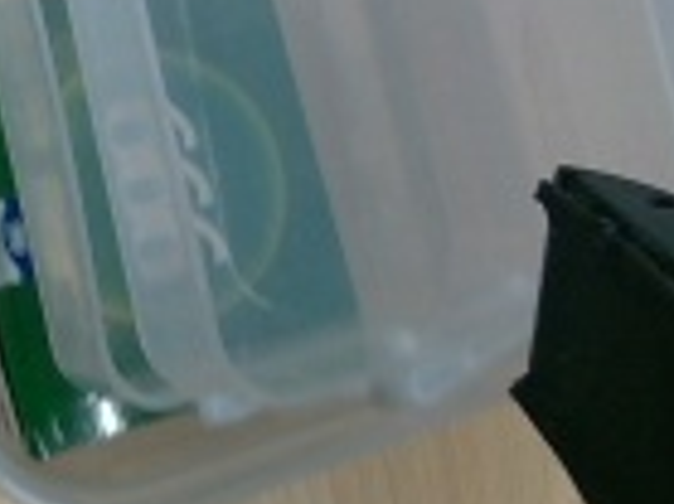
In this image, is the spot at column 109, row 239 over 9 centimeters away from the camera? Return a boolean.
true

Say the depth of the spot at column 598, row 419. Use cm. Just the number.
10

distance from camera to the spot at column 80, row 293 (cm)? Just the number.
19

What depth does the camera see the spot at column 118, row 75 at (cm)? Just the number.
20

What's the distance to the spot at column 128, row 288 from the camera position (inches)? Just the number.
8

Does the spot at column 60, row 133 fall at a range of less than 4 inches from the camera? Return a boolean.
false

